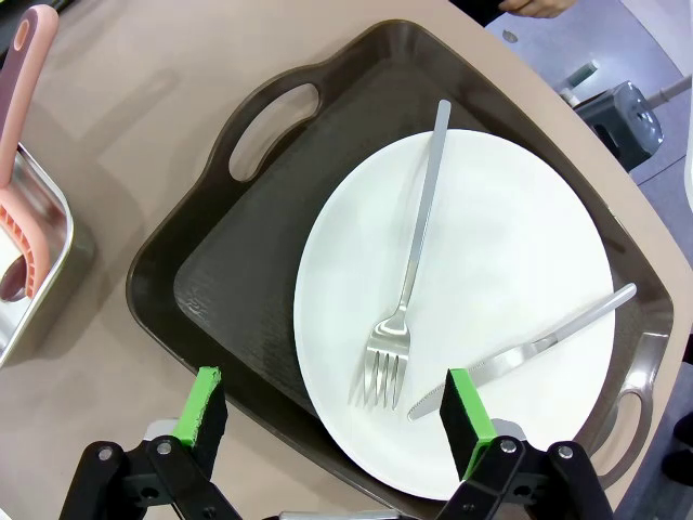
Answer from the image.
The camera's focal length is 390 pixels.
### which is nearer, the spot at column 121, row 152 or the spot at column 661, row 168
The spot at column 121, row 152.

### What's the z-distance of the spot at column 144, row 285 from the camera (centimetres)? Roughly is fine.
Approx. 21 centimetres.

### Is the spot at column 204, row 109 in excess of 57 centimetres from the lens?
No.

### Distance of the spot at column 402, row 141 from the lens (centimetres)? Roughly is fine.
Approx. 25 centimetres.

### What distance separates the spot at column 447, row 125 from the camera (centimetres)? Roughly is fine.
Approx. 28 centimetres.

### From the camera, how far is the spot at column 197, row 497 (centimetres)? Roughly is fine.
Approx. 7 centimetres.

